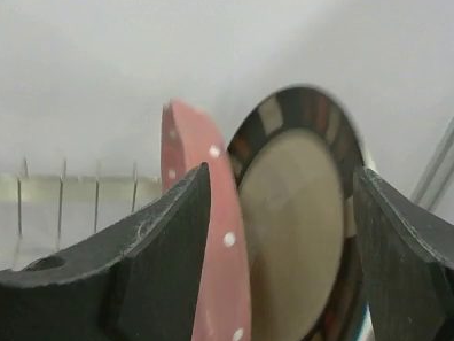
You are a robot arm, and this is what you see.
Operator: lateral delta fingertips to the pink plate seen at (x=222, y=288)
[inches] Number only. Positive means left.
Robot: +1.2
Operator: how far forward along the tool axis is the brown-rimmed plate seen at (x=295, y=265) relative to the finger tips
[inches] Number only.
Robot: 1.5
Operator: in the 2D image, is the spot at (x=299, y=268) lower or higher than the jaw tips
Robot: lower
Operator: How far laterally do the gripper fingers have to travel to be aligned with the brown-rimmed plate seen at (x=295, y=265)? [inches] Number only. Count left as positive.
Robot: -0.3
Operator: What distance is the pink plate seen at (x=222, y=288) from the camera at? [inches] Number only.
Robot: 9.0
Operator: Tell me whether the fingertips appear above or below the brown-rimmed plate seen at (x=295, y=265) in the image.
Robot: above
